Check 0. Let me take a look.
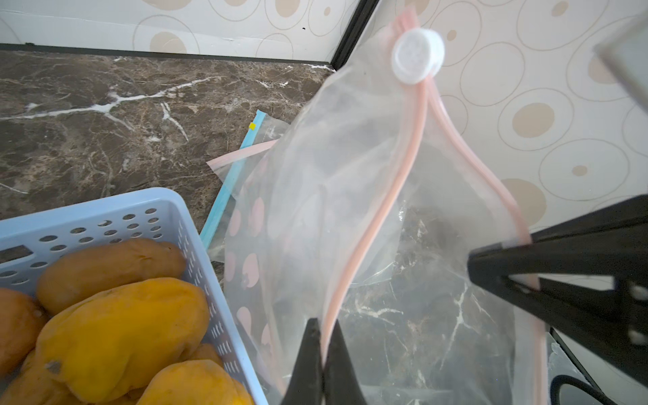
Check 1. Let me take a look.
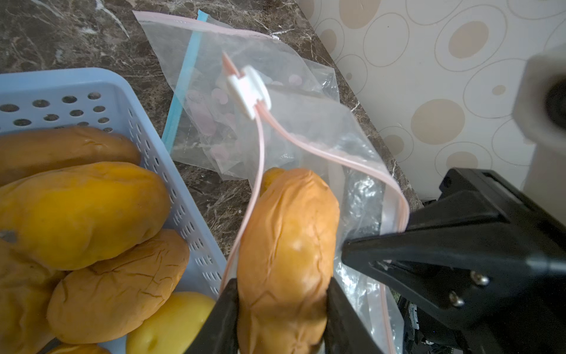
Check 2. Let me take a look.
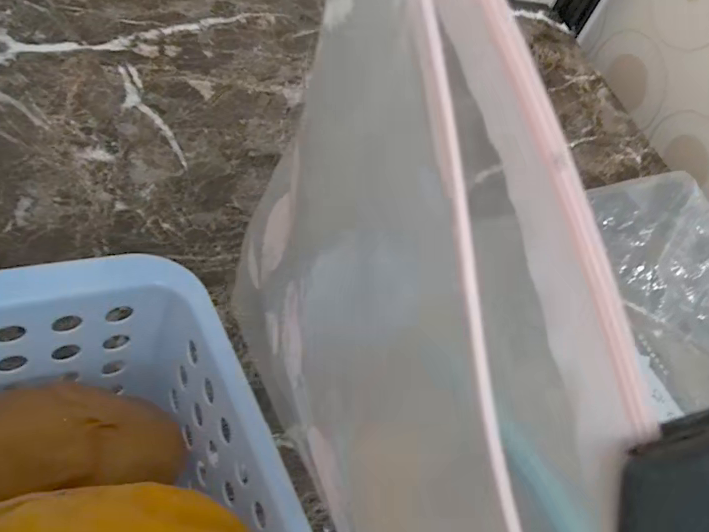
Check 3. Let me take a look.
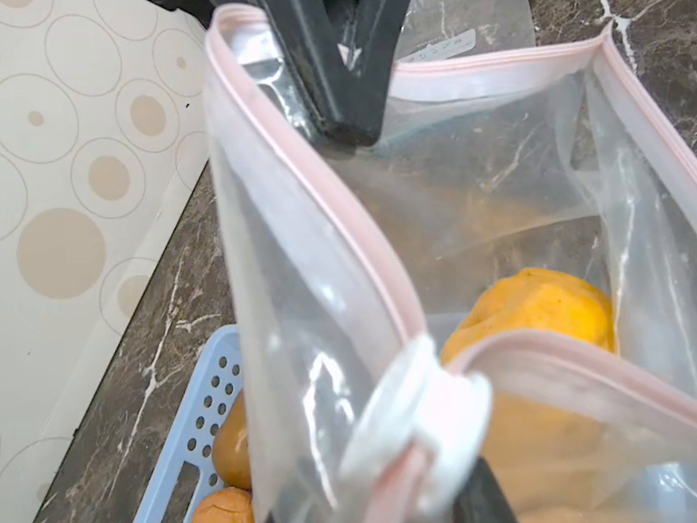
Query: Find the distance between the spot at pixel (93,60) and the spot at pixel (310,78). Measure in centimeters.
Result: 73.6
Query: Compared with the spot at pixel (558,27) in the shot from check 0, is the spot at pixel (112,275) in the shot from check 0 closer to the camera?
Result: yep
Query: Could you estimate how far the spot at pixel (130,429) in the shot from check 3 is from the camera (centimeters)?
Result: 59.9
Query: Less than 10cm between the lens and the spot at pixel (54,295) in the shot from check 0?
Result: nope
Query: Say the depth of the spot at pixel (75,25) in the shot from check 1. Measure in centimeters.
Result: 23.0
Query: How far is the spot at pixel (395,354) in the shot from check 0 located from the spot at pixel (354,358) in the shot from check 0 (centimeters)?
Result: 6.7
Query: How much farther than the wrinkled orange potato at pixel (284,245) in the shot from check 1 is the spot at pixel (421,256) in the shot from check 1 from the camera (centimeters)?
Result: 2.5
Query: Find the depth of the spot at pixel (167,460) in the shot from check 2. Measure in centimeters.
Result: 24.9
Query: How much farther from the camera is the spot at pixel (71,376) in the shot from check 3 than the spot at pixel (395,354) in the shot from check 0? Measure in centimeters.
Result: 38.9
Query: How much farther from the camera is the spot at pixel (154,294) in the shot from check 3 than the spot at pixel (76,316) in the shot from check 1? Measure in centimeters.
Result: 58.7
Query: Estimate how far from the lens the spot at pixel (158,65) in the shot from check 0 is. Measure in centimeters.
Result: 35.5
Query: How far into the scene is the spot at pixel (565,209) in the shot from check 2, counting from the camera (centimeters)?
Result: 9.1
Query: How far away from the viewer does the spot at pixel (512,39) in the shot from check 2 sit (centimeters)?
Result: 9.4
